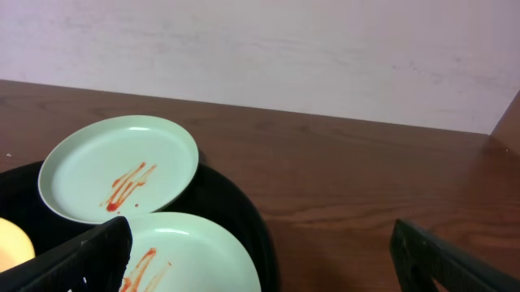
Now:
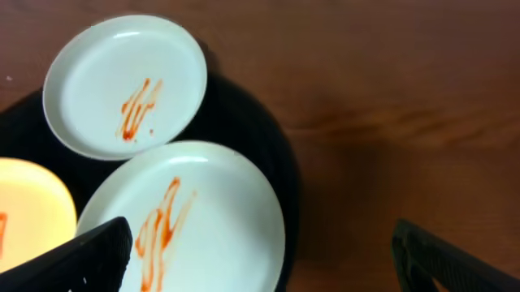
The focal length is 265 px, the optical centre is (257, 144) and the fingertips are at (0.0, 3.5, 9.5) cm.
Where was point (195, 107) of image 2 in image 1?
[183, 187]
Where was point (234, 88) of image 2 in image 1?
[219, 177]
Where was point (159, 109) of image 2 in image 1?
[148, 188]
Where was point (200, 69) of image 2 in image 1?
[192, 159]
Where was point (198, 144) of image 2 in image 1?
[183, 216]
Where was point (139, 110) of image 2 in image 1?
[129, 186]
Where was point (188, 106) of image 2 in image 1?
[175, 187]
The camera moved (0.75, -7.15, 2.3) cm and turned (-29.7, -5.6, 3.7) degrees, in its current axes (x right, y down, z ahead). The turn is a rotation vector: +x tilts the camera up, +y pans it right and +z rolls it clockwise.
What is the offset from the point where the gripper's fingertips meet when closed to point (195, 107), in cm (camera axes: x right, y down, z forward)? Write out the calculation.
Same point in image 1: (183, 187)
Lens distortion: small
Corrected for the turn = (183, 187) rotated by (29.7, 5.6, -3.7) degrees = (206, 50)
Disparity in y = 50 - 107 = -57 px
Pixels from centre = 50 - 144 = -94 px
Depth = (focal length * move down - pixels from centre * move ahead) / disparity = (265 * (-7.15) - (-94) * 2.3) / (-57) = (-1894.75 - (-216.2)) / (-57) = -1678.55 / (-57) = 29.4 cm
Right of the camera = (x - centre x) * depth / focal length = (195 - 257) * 29.4 / 265 = -6.9 cm
Down from the camera = (y - centre y) * depth / focal length = (107 - 144) * 29.4 / 265 = -4.1 cm
Offset = (right, down, depth) - fingertips = (-6.9, -4.1, 29.4) - (0.0, 3.5, 9.5) = (-6.9, -7.6, 19.9) cm
Between the fingers? no
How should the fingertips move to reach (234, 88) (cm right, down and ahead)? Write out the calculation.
Same point in image 1: (219, 177)
Lens distortion: small
Corrected for the turn = (219, 177) rotated by (29.7, 5.6, -3.7) degrees = (242, 36)
Disparity in y = 36 - 88 = -52 px
Pixels from centre = 36 - 144 = -108 px
Depth = (focal length * move down - pixels from centre * move ahead) / disparity = (265 * (-7.15) - (-108) * 2.3) / (-52) = (-1894.75 - (-248.4)) / (-52) = -1646.35 / (-52) = 31.7 cm
Right of the camera: about -2.8 cm
Down from the camera: about -6.8 cm
Offset = (right, down, depth) - fingertips = (-2.8, -6.8, 31.7) - (0.0, 3.5, 9.5) = (-2.8, -10.3, 22.2) cm
Between the fingers? no
